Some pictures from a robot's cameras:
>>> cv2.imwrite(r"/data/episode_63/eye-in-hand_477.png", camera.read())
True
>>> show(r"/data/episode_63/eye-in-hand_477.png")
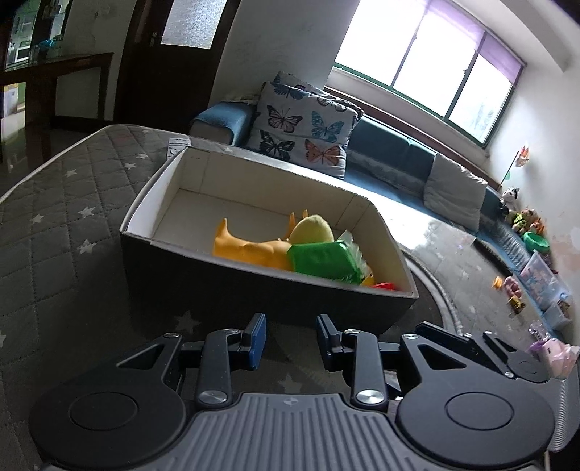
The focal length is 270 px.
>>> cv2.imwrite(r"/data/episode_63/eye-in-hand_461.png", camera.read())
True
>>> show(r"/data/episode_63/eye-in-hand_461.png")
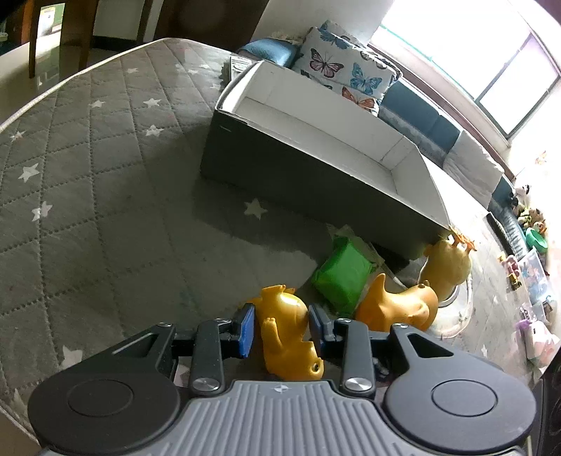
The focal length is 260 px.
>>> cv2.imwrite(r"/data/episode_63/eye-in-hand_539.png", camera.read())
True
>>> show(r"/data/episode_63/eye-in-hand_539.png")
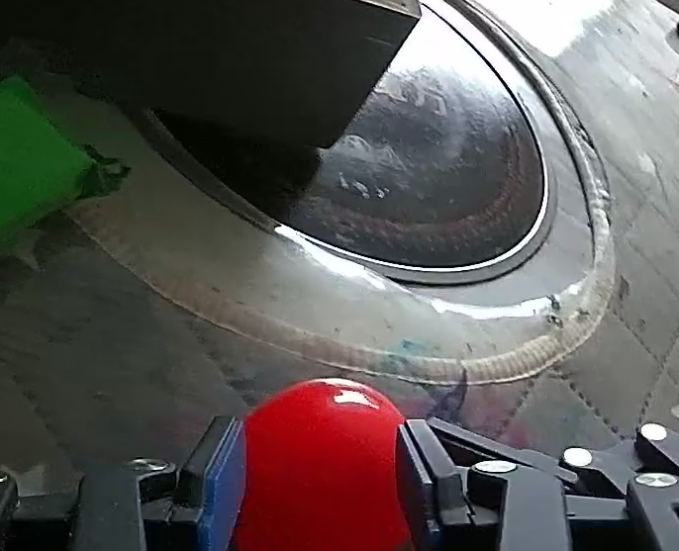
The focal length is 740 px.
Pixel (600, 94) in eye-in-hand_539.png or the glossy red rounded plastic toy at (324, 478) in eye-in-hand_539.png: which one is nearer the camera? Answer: the glossy red rounded plastic toy at (324, 478) in eye-in-hand_539.png
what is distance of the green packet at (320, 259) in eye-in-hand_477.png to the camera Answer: 236 millimetres
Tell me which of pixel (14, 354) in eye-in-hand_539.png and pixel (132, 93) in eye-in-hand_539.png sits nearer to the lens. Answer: pixel (14, 354) in eye-in-hand_539.png
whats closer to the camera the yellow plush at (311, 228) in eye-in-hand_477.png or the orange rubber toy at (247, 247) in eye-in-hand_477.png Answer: the orange rubber toy
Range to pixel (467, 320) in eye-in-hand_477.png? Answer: 368 millimetres
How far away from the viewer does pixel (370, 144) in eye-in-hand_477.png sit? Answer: 1772 millimetres
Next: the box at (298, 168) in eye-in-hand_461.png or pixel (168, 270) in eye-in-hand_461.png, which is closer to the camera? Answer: pixel (168, 270) in eye-in-hand_461.png
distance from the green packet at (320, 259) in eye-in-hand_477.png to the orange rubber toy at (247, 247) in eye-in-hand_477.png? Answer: 66 millimetres
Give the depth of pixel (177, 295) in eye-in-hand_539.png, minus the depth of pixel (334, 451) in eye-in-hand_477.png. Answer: 170 millimetres
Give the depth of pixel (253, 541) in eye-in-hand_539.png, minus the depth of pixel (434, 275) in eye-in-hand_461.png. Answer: -93 millimetres
